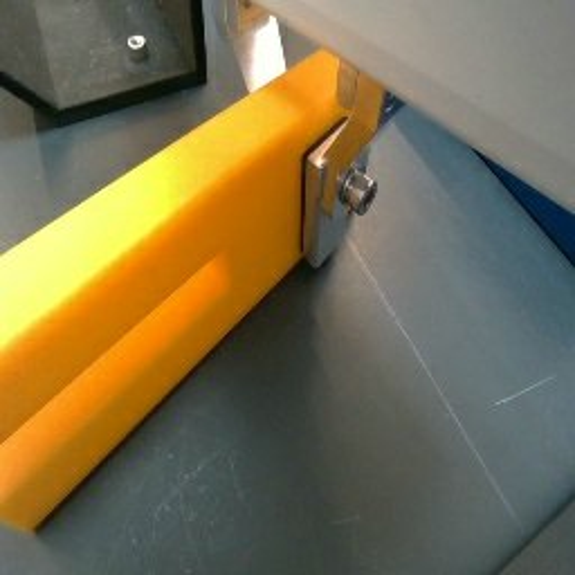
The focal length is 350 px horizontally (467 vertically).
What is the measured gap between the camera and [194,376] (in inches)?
4.87

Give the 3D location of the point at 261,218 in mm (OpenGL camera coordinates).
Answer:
(-7, 17, -118)

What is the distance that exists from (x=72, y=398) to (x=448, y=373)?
12.8 centimetres

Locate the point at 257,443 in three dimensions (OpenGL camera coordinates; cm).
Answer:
(-0.8, -3.9, -11.6)

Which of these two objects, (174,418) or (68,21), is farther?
(68,21)

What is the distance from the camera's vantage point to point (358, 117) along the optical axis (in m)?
0.112

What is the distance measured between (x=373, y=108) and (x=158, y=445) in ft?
0.344

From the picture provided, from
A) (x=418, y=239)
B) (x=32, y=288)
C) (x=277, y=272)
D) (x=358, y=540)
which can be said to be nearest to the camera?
(x=32, y=288)

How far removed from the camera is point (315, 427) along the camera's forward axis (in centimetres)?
12.0

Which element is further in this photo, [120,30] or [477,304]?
[120,30]

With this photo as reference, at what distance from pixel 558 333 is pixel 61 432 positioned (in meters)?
0.184

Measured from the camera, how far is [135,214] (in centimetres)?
9.2

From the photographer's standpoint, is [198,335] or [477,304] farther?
[477,304]

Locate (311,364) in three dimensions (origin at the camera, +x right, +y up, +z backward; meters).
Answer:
(0.011, -0.021, -0.129)

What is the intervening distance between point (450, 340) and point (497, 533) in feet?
0.169

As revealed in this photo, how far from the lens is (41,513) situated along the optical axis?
0.099 meters

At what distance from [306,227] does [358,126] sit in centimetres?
3.5

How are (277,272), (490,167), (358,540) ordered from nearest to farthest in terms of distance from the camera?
1. (358,540)
2. (277,272)
3. (490,167)

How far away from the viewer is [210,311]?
12.3 centimetres

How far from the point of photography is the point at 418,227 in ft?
0.537

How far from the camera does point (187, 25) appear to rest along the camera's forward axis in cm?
18.3

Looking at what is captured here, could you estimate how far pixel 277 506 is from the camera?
0.354 feet

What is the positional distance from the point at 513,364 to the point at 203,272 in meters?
0.122
